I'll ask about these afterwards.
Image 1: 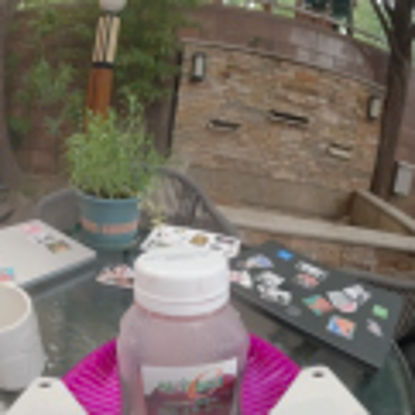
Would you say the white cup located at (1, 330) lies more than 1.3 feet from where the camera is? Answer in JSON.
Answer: {"value": false}
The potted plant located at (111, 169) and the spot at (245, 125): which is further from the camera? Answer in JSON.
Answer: {"value": "spot at (245, 125)"}
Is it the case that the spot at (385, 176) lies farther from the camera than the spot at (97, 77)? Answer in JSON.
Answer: {"value": true}
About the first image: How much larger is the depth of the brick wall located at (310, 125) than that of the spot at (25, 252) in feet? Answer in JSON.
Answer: {"value_ft": 9.0}
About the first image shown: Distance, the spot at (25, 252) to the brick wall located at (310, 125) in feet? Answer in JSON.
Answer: {"value_ft": 10.8}
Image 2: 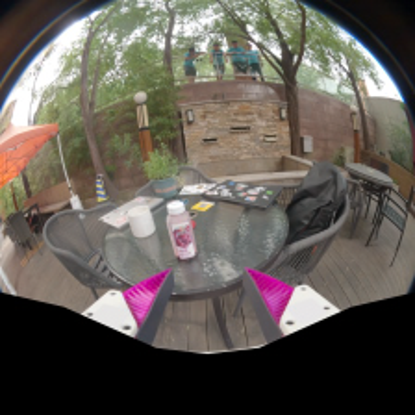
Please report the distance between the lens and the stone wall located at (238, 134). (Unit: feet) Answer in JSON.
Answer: {"value_ft": 10.8}
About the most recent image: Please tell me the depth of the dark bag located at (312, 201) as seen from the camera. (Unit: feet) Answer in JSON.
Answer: {"value_ft": 2.1}
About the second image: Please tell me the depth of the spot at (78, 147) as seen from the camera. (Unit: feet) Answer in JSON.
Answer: {"value_ft": 9.0}
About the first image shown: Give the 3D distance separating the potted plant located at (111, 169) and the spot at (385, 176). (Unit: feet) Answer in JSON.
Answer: {"value_ft": 12.4}
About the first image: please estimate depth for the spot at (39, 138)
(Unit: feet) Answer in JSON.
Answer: {"value_ft": 9.9}
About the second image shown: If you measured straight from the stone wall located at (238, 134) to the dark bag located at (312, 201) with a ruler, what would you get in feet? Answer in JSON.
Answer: {"value_ft": 10.2}
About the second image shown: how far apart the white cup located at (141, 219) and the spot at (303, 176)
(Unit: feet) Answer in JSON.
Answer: {"value_ft": 7.2}
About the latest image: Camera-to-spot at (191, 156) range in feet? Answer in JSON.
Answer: {"value_ft": 11.2}
